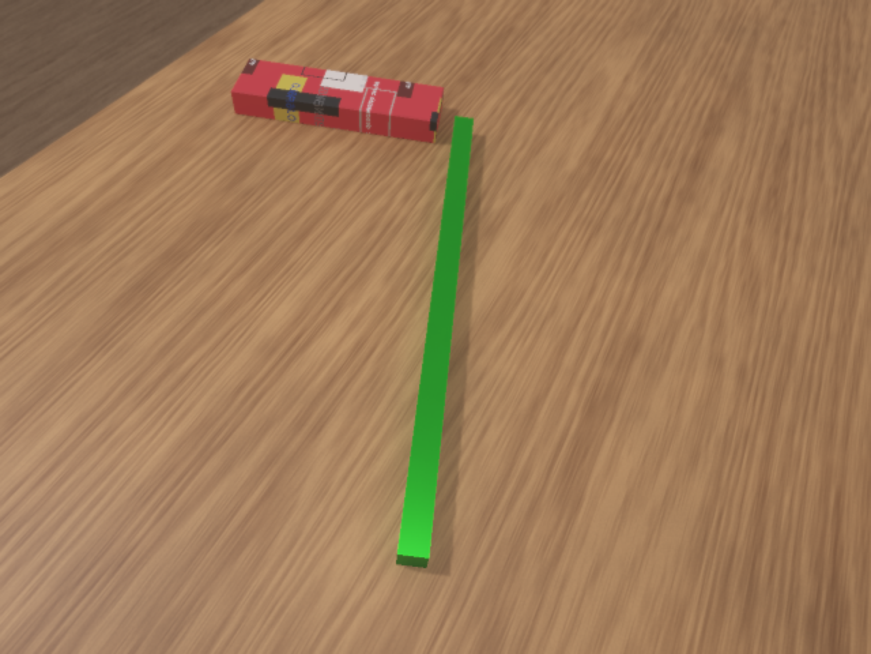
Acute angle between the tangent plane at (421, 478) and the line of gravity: 90°
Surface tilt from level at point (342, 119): 90°
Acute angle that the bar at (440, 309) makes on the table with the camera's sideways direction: 84°
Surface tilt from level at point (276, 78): 0°
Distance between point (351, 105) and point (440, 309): 5.6 inches
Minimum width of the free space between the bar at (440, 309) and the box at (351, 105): 0.3 inches
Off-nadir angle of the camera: 37°
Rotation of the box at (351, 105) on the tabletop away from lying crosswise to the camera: 7°
